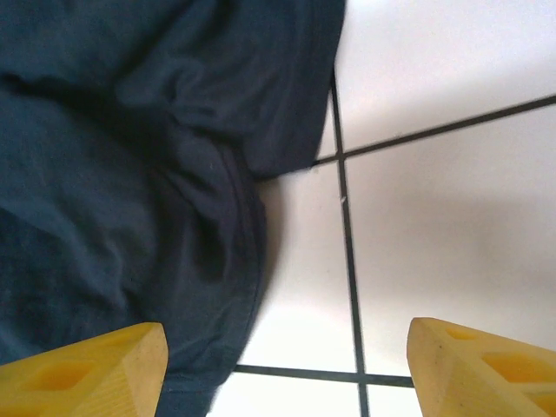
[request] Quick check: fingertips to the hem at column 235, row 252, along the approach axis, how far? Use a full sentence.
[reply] The hem at column 235, row 252 lies ahead of the gripper tips, along the gripper axis, by 82 millimeters.
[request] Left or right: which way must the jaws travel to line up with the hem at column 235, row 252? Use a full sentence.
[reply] In the photo, the hem at column 235, row 252 is found to the left of the gripper.
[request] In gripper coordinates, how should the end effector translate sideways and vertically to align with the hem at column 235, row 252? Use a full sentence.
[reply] The alignment correction needed for the hem at column 235, row 252 in gripper coordinates is 24 millimeters left and 26 millimeters down.
